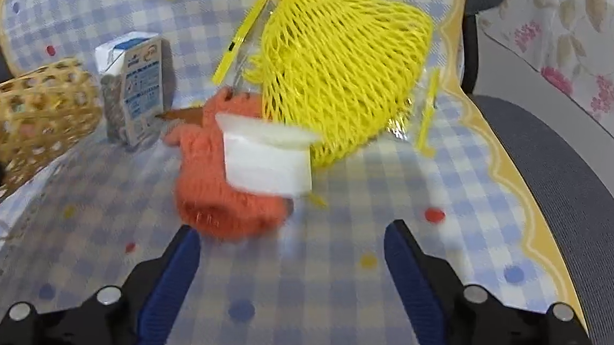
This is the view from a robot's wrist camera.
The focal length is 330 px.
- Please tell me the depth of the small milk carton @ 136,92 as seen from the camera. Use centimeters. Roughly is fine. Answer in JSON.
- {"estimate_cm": 31}
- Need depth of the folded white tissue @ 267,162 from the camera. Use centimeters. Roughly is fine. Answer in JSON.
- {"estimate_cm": 21}
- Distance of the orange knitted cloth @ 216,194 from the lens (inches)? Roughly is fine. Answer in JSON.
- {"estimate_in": 8}
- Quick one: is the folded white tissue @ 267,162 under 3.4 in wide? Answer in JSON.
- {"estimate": true}
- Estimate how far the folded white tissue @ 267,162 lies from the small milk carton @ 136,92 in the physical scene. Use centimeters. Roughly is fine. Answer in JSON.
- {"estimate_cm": 19}
